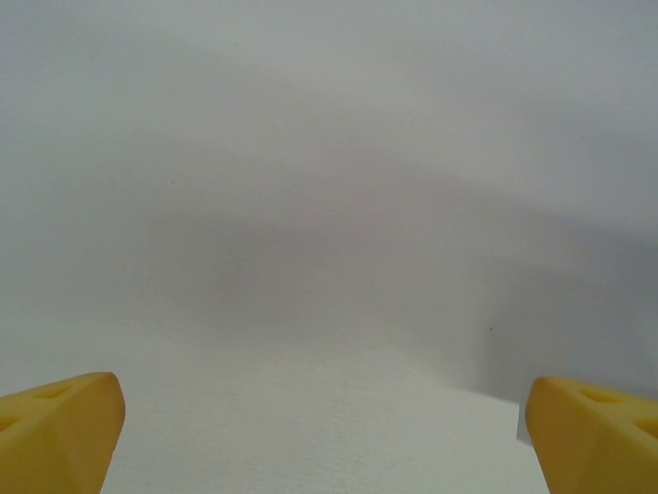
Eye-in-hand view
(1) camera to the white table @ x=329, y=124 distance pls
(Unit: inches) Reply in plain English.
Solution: 11 inches.
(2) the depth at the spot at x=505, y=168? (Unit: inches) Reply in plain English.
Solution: Looks like 12 inches.
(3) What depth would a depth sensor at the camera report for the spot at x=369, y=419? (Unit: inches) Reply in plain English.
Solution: 9 inches.
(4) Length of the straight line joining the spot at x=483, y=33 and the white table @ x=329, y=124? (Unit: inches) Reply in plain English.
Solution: 7 inches or so.
